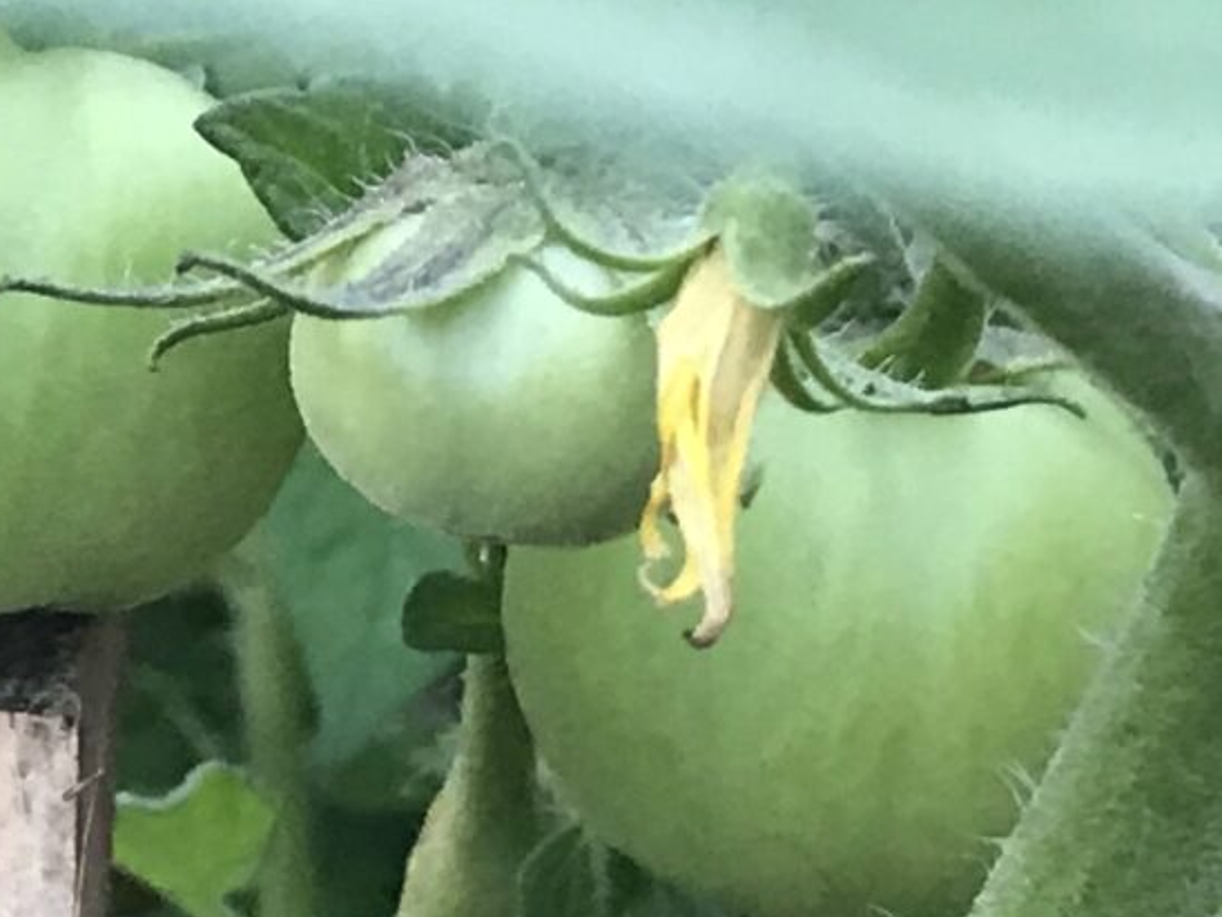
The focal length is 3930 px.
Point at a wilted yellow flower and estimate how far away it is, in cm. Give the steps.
Position in the image: (705, 436)
Edges: (690, 641), (719, 244)
Span in pixels = sqrt((719 - 690)^2 + (641 - 244)^2) = 398 px
Actual span ≈ 3.2 cm
Distance from the camera = focal length * actual span / span in pixels = 3930 * 3.2 / 398 = 31.6 cm
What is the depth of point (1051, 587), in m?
0.373
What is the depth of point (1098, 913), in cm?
32.0
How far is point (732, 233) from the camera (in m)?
0.310
